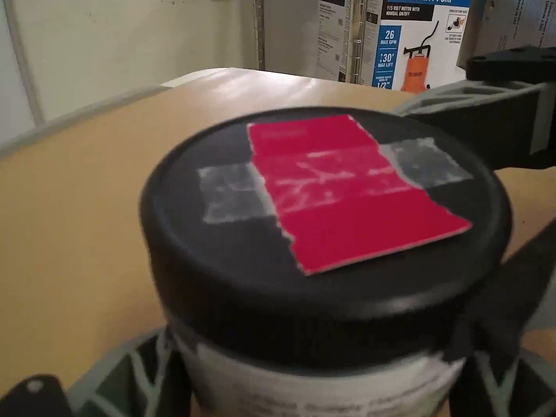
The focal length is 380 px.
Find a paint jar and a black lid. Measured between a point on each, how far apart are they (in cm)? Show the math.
Paint jar: pixel (322, 375), depth: about 6.0 cm
Black lid: pixel (232, 281), depth: about 5.3 cm
Offset across the image: about 2.0 cm
Depth offset = 6.0 - 5.3 = 0.7 cm
Total distance = sqrt(offset across the image^2 + depth offset^2) = sqrt(2.0^2 + 0.7^2) = 2.1 cm
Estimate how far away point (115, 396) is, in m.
0.077
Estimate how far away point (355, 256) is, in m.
0.057
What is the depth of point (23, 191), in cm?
20.4
